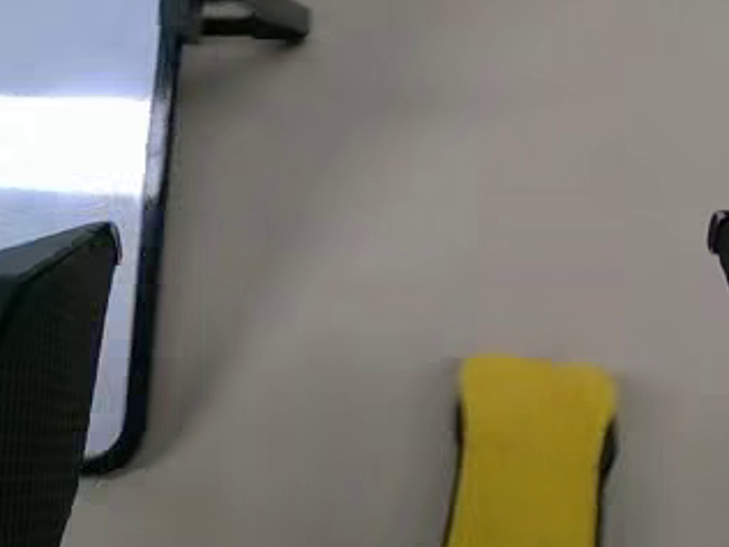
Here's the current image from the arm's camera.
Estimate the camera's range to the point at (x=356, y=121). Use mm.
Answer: Approx. 280 mm.
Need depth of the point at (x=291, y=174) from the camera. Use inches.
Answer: Approx. 10.7 in.
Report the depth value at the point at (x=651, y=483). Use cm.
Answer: Approx. 22.2 cm.
